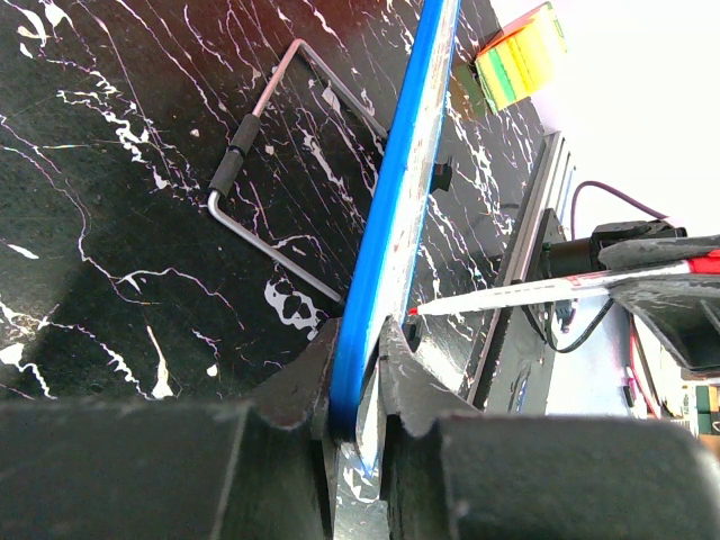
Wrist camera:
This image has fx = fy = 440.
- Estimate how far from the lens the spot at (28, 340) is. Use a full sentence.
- The z-distance from the camera to the spot at (28, 340) is 167 mm.
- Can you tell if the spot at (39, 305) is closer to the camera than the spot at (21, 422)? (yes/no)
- No
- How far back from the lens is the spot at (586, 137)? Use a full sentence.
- The depth at the spot at (586, 137) is 745 mm.
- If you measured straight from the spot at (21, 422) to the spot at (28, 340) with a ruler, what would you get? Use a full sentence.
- Measured in 3D, the distance from the spot at (21, 422) to the spot at (28, 340) is 169 mm.
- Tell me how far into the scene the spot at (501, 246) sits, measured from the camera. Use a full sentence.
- The photo places the spot at (501, 246) at a depth of 504 mm.
